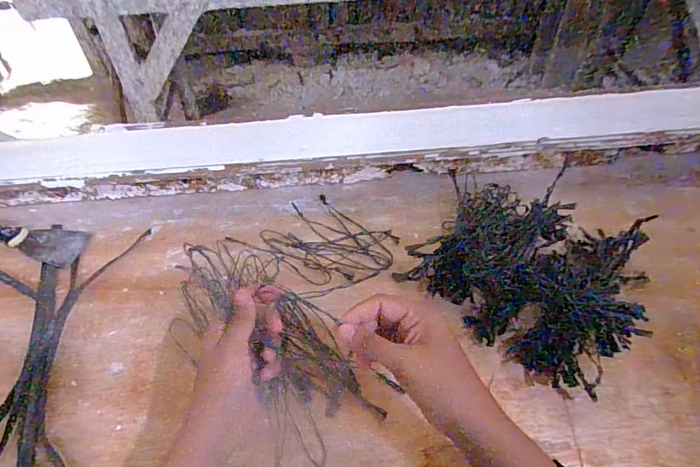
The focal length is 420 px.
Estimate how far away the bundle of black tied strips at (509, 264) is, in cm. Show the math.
Edge pixels: (456, 210), (651, 334)
Real size: about 24.6 cm
Size in pixels = sqrt((651 - 456)^2 + (334 - 210)^2) = 231 px
Distance from the camera = focal length * real size / size in pixels = 420 * 24.6 / 231 = 44.7 cm
